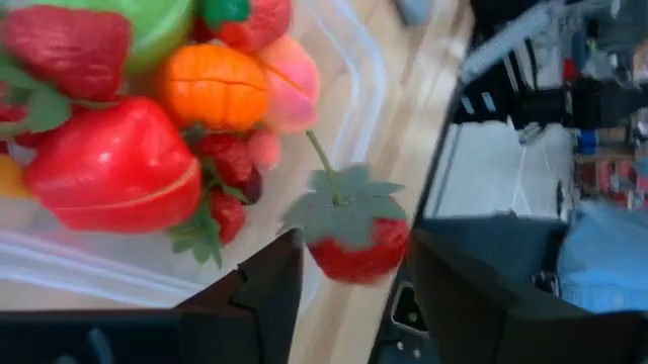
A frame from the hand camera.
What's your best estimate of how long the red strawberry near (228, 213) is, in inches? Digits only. 1.0
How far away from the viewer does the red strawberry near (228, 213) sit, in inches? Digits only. 6.6
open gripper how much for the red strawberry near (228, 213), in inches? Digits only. 0.6
